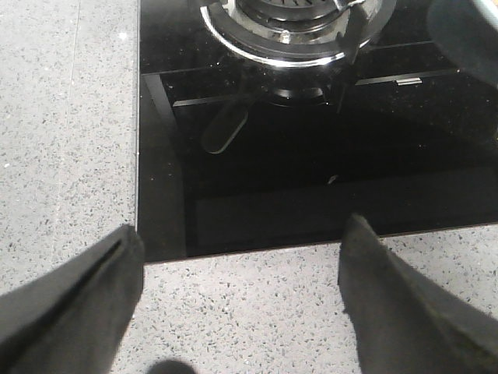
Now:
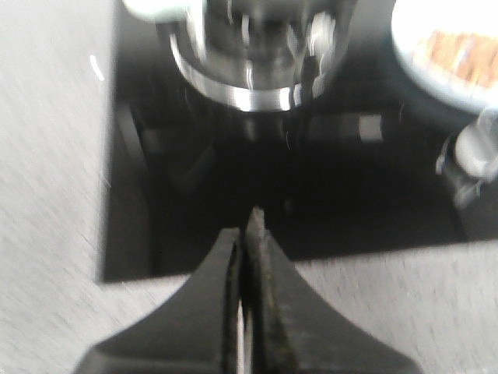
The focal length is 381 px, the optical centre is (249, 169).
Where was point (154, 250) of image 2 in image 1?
[188, 224]
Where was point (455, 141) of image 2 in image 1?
out of view
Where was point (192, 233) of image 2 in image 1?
[227, 205]
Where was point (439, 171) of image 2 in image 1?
out of view
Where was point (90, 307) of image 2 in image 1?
hidden
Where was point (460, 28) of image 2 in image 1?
out of view
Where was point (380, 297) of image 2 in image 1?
[434, 273]
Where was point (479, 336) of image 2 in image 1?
out of view
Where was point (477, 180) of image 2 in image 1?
out of view
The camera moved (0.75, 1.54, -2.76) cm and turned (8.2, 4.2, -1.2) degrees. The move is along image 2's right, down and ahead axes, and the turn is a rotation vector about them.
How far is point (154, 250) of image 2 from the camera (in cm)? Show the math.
In image 1: (188, 224)
Lens distortion: small
With the camera's turn undone = (188, 224) rotated by (-8.2, -4.2, 1.2) degrees = (155, 281)
Parallax in y = 281 − 250 = 31 px
Pixels from centre = 281 − 169 = 112 px
Depth = (focal length × move down − pixels from centre × move ahead) / parallax = (381 × 1.54 − 112 × (-2.76)) / 31 = (586.74 − (-309.12)) / 31 = 895.86 / 31 = 28.9 cm
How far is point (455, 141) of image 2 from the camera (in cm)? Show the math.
In image 1: out of view, so can't triangulate
Depth by eye ≈ 36.3 cm
